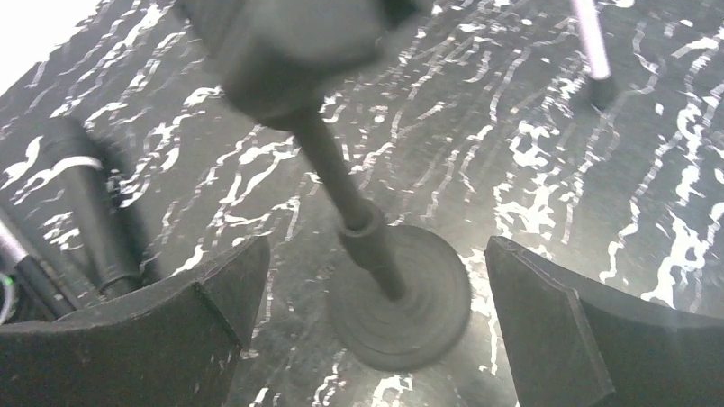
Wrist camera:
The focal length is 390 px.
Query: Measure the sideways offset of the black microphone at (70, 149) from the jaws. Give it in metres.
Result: To line the gripper up with the black microphone at (70, 149), it needs to move 0.31 m to the left.
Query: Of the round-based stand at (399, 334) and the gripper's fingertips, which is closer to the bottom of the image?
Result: The round-based stand at (399, 334) is nearer the bottom of the image than the gripper's fingertips.
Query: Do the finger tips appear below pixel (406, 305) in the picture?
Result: No.
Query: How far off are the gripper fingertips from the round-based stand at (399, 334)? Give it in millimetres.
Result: Measured from the fingertips, the round-based stand at (399, 334) is 170 mm away.
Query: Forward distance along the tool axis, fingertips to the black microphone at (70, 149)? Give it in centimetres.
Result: The forward distance from the fingertips along the gripper's axis to the black microphone at (70, 149) is 21 cm.
